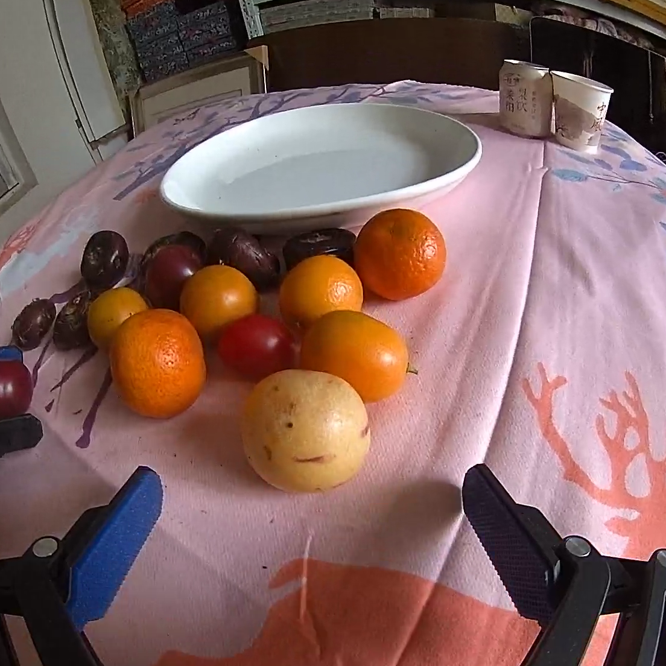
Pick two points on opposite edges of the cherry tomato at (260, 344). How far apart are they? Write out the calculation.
True size: about 3.2 cm
Opposite edges: (222, 360), (291, 333)
Size in the image = sqrt((291 - 222)^2 + (360 - 333)^2) = 74 px
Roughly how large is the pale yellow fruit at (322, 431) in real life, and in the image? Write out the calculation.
True size: about 4.0 cm
Opposite edges: (241, 431), (370, 431)
Size in the image = 370 - 241 = 129 px
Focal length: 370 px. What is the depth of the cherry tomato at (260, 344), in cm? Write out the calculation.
Distance = focal length * true size / size in the image = 370 * 3.2 / 74 = 16.0 cm
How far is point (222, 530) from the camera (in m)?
0.120
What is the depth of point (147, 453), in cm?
14.6
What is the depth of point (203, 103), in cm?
108.9
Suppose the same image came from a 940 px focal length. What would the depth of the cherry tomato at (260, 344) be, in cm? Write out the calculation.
Distance = focal length * true size / size in the image = 940 * 3.2 / 74 = 40.6 cm
